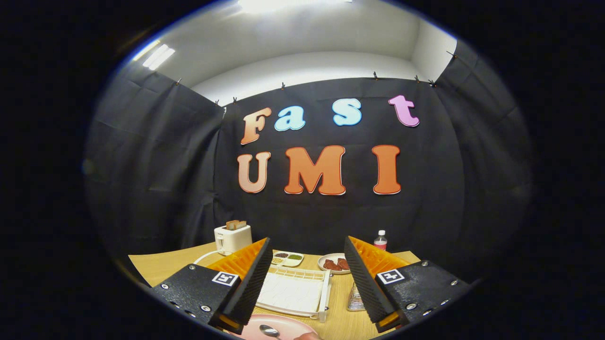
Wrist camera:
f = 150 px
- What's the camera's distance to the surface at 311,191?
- 82.8 centimetres.
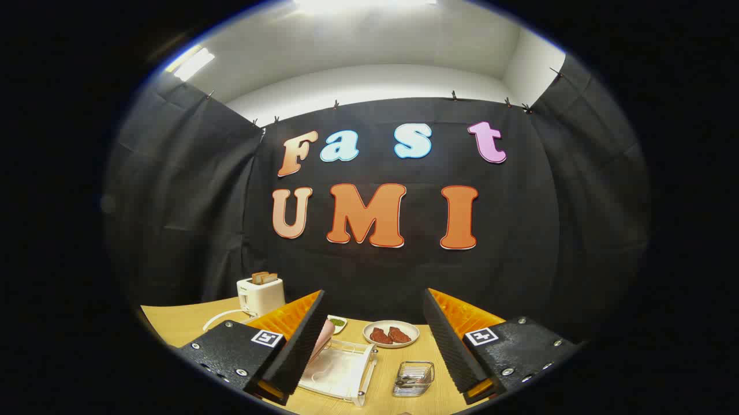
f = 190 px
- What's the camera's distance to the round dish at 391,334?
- 51.3 centimetres.
